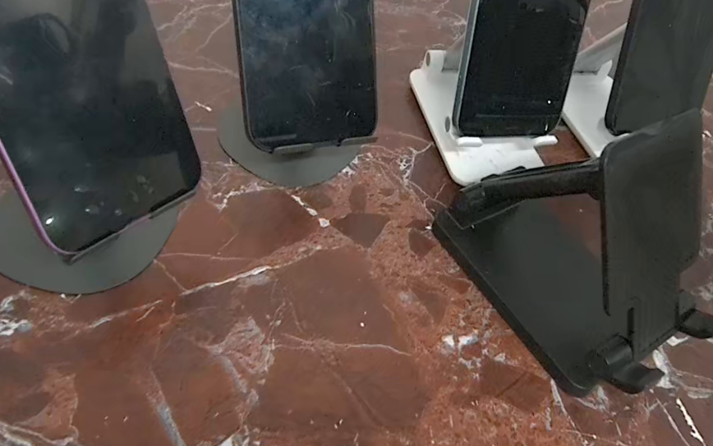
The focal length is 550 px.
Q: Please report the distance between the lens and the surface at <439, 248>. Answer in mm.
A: 301 mm.
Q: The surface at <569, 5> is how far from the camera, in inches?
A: 11.8 in.
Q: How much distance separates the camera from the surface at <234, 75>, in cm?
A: 36.9 cm.
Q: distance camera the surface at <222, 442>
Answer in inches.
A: 8.6 in.
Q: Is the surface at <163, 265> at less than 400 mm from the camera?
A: Yes.
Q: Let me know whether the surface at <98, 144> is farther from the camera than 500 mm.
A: No.
